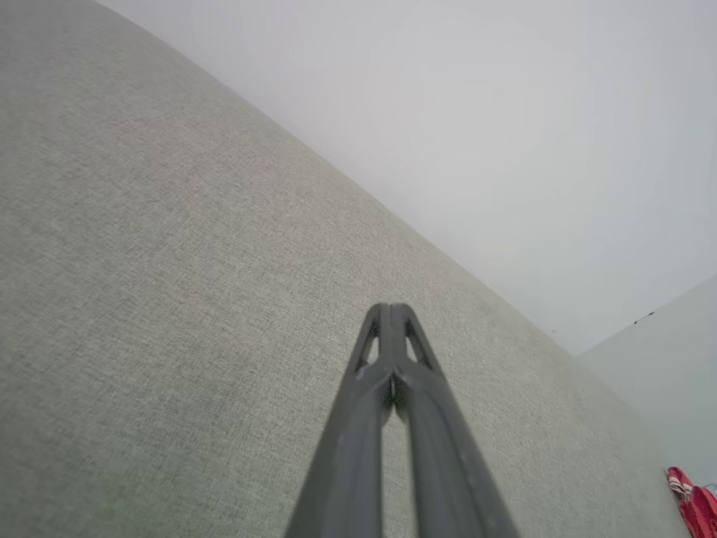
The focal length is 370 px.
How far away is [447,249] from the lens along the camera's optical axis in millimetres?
685

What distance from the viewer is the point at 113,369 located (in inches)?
6.65

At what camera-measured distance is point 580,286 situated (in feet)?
2.311

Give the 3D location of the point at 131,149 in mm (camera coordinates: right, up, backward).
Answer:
(-152, 81, -258)

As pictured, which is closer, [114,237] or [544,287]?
[114,237]

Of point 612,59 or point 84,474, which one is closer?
point 84,474

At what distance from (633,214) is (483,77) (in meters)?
0.365

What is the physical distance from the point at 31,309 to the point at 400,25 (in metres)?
0.508

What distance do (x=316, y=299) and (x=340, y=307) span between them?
19 millimetres

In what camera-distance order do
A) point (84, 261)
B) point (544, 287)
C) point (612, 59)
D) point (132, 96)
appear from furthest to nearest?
point (544, 287)
point (612, 59)
point (132, 96)
point (84, 261)

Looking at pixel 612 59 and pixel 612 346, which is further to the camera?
pixel 612 346

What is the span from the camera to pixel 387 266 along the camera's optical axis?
345 millimetres

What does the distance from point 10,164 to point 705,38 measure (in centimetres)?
71.0

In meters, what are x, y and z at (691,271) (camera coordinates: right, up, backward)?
(0.650, -0.006, -0.658)

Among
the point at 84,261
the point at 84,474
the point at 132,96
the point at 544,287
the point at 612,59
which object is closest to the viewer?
the point at 84,474

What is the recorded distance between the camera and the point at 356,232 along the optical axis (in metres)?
0.356

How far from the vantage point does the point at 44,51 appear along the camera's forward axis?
27.7 centimetres

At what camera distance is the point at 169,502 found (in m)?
0.154

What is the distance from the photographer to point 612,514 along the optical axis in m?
0.314

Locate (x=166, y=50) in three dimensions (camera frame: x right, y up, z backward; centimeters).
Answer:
(-20.6, 23.5, -40.3)

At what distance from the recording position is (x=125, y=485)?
0.488 ft

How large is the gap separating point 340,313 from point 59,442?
0.159 metres

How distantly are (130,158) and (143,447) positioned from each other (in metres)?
0.182
